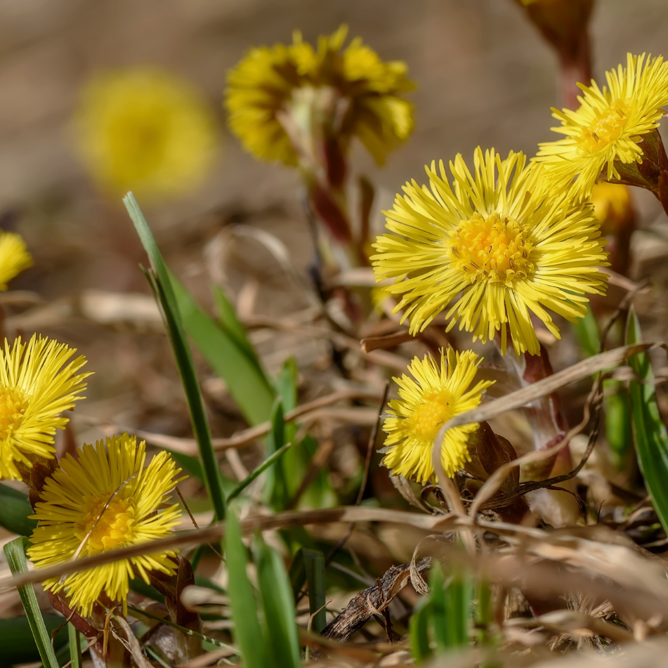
[INFO] the narrow green leaf located at (180, 357) depth estimate (m): 0.117
